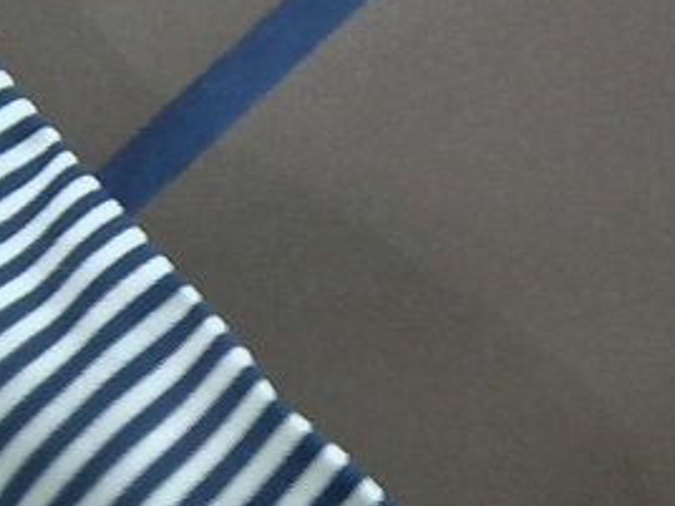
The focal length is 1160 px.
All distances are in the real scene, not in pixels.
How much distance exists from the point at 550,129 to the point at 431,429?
0.05m

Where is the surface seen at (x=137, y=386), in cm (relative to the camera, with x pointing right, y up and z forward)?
(-2.7, -1.8, 17.0)

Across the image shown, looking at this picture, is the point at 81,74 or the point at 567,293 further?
the point at 81,74

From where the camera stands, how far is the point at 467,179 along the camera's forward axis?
17.7cm

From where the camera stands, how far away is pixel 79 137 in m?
0.20

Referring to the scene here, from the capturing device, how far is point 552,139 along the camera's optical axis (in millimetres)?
175

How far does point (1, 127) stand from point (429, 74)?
0.215 ft

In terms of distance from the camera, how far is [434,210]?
17.8 cm

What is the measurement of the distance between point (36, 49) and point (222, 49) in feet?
0.11

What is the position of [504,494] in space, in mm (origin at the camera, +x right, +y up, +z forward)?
(24, -35, 169)

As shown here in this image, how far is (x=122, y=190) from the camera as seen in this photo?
19.3 centimetres

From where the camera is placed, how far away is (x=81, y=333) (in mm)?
173

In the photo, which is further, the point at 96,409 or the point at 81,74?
the point at 81,74

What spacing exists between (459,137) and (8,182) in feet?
0.22

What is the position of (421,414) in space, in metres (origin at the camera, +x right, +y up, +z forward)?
(0.013, -0.024, 0.174)

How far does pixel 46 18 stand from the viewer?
7.93 inches

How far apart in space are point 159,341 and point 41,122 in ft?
0.13

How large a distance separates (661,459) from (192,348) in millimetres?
68

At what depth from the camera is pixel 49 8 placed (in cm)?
20.2

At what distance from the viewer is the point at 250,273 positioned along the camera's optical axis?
0.18m
